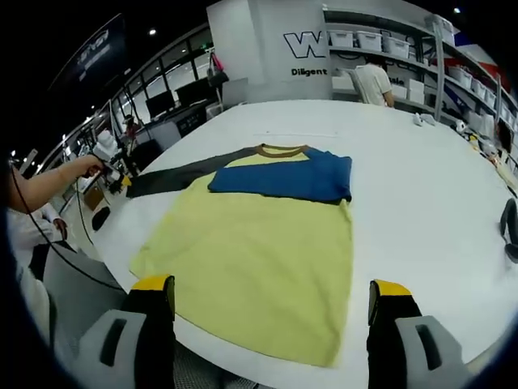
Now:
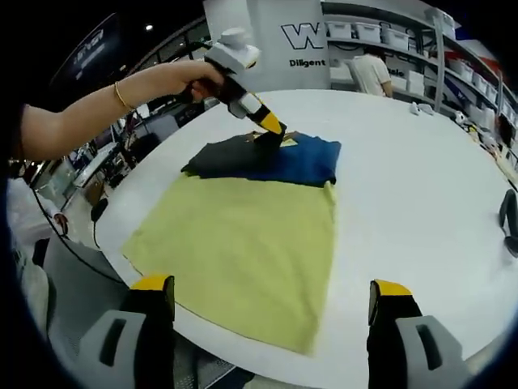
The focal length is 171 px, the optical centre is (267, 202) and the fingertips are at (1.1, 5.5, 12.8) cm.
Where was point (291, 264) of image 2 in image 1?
[309, 281]
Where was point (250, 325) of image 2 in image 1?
[269, 343]
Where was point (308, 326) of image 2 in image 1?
[329, 342]
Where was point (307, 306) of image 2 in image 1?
[328, 323]
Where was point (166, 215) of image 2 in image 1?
[175, 231]
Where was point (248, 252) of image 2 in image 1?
[266, 271]
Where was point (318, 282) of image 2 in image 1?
[338, 299]
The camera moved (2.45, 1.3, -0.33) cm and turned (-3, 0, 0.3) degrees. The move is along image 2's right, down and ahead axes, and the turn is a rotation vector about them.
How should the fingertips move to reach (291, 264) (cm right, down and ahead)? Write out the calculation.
Same point in image 1: (309, 281)
Lens distortion: too large to triangulate
Depth by eye ≈ 19.4 cm
Right of the camera ≈ 2.9 cm
Down from the camera ≈ 7.4 cm
Offset = (right, down, depth) - fingertips = (2.9, 7.4, 19.4) - (1.1, 5.5, 12.8) = (1.8, 1.9, 6.6) cm
Would the fingertips close on that exact spot? no
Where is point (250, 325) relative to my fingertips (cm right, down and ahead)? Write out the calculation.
Same point in image 1: (269, 343)
Lens distortion: too large to triangulate
Depth by eye ≈ 15.0 cm
Right of the camera ≈ -1.9 cm
Down from the camera ≈ 13.3 cm
Offset = (right, down, depth) - fingertips = (-1.9, 13.3, 15.0) - (1.1, 5.5, 12.8) = (-3.0, 7.8, 2.2) cm
Would the fingertips close on that exact spot? no
